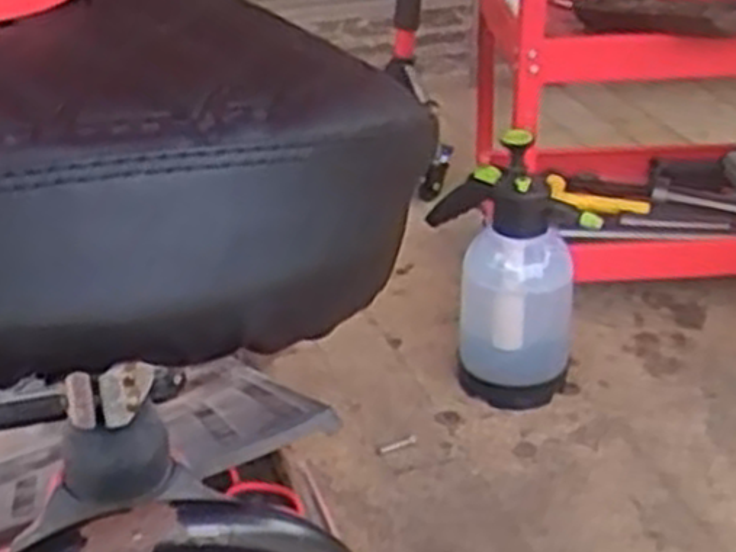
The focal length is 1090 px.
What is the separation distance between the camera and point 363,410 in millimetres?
1405

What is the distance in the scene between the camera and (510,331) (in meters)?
1.389

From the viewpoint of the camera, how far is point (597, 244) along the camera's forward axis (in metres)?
1.547

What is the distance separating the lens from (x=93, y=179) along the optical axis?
0.258m

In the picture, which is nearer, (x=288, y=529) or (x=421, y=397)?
(x=288, y=529)

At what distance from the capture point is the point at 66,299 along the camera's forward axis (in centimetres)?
25.8

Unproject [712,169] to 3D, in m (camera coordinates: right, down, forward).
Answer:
(0.577, -0.179, 1.830)

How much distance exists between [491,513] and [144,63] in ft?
3.357

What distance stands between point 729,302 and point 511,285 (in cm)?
50.0

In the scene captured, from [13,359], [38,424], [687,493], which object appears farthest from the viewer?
[687,493]

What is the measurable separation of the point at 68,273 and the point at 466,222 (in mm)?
1495

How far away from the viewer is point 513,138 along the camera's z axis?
1.336 meters

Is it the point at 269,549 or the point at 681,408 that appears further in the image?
the point at 681,408

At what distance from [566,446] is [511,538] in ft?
0.537

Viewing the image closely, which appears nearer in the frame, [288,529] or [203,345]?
[203,345]

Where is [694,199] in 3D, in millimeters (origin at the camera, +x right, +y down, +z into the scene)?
(525, -122, 1751)

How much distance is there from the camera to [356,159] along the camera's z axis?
0.294m

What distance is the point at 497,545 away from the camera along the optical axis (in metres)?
1.217

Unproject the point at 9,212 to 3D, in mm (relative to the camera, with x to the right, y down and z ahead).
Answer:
(-82, -14, 256)

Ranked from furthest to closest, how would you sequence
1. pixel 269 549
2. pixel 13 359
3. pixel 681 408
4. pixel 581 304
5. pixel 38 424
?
pixel 581 304 > pixel 681 408 > pixel 38 424 > pixel 269 549 > pixel 13 359

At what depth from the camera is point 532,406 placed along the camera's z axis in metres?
1.397

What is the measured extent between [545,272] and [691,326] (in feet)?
1.218

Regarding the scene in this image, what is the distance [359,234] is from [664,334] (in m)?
1.320
